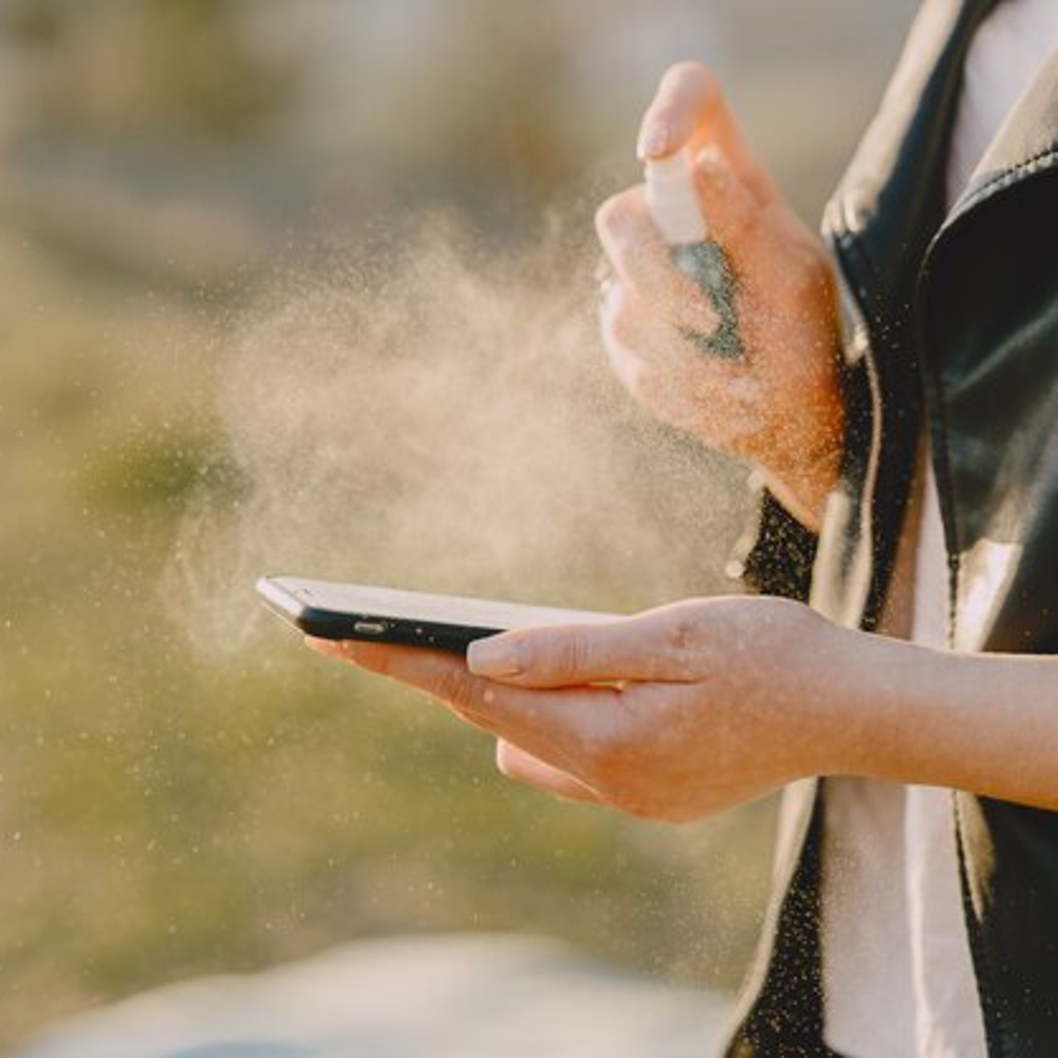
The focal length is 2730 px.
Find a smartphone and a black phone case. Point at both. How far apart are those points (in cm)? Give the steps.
Smartphone: at (402, 612), depth ≈ 95.4 cm
Black phone case: at (366, 622), depth ≈ 94.0 cm
Difference in the image plane ≈ 1.1 cm
Depth difference = 95.4 - 94.0 = 1.4 cm
Total distance = √(difference in the image plane² + depth difference²) = √(1.1² + 1.4²) = 1.8 cm
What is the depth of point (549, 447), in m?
1.38
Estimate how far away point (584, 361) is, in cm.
132.3
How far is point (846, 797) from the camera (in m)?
1.04
